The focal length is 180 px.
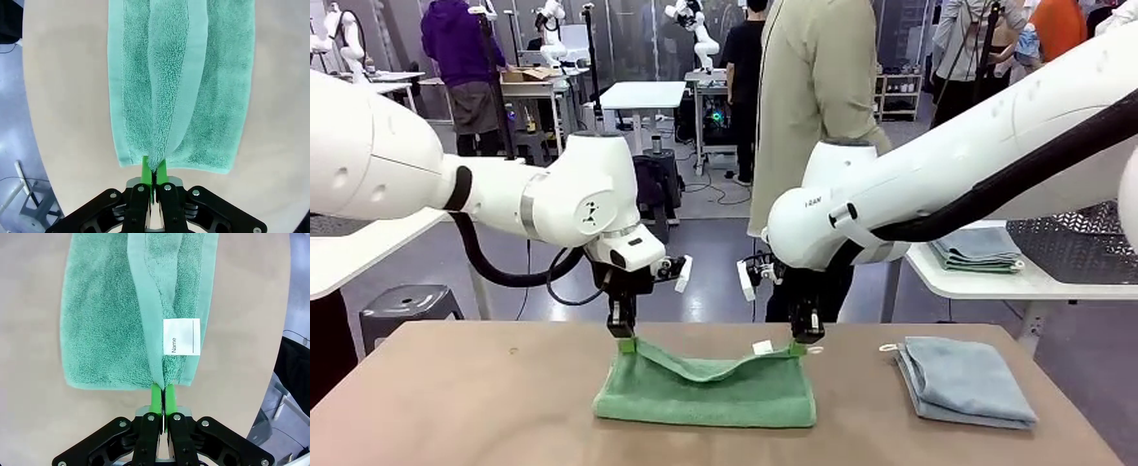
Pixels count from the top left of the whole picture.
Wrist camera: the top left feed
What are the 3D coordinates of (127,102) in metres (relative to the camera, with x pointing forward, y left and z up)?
(0.196, 0.030, 0.020)

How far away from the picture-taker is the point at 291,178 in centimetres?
24.4

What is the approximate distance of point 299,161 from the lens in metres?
0.231

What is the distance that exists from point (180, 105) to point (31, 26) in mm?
215

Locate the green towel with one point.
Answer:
[203, 82]

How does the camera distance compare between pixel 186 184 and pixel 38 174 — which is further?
pixel 38 174

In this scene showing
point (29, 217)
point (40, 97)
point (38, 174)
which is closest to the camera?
point (40, 97)

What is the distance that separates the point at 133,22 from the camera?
0.542 ft

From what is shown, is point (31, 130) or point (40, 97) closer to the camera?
point (40, 97)

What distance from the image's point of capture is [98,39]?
17.6 cm

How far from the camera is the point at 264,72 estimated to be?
0.184 metres

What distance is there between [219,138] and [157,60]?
12.6 cm

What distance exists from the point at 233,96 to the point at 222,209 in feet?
0.465

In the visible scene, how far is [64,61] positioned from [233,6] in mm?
205

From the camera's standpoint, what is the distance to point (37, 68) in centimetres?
18.7

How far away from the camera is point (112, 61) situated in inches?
7.18

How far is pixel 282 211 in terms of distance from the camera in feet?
0.918

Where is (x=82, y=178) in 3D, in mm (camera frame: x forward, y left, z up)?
(242, 109, -88)
